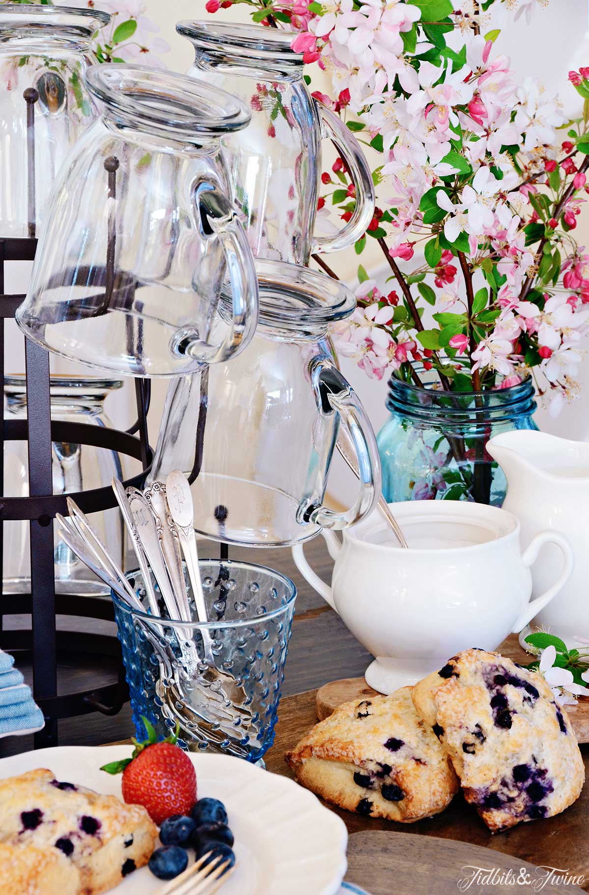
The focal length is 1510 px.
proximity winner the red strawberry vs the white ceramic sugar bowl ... The red strawberry.
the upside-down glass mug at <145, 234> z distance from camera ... 64.0cm.
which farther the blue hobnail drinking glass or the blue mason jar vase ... The blue mason jar vase.
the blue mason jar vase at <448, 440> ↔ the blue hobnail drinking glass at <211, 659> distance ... 27.8cm.
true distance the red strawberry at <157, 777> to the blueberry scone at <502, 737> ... 16.8cm.
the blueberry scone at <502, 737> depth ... 70.9cm.
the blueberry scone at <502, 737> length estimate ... 8.8cm.
